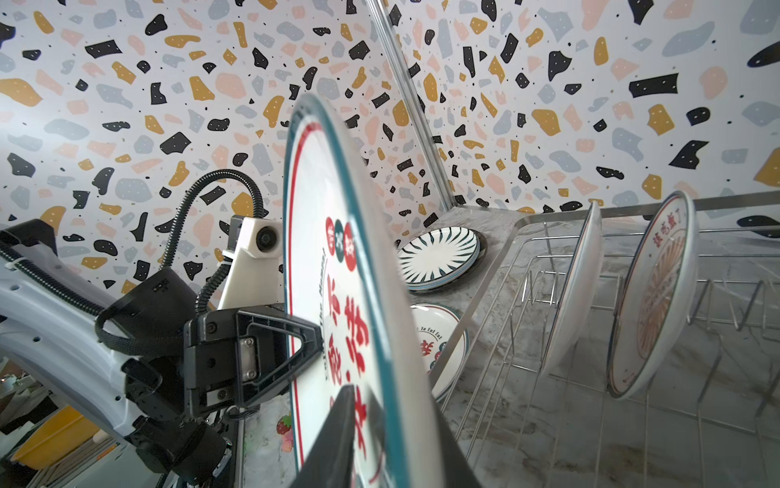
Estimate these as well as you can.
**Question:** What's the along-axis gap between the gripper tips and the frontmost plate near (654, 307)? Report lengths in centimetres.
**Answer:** Approximately 13.4 centimetres

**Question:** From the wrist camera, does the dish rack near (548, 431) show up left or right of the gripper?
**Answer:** Right

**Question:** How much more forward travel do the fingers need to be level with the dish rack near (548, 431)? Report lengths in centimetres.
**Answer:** Approximately 10.8 centimetres

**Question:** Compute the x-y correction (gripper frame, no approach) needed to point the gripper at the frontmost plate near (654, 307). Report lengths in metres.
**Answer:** Right by 0.251 metres and down by 0.075 metres

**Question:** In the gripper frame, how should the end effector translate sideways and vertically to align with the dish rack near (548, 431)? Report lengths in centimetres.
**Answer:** Right by 17.5 centimetres and down by 20.6 centimetres

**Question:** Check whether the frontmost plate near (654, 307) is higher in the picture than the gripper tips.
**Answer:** Yes

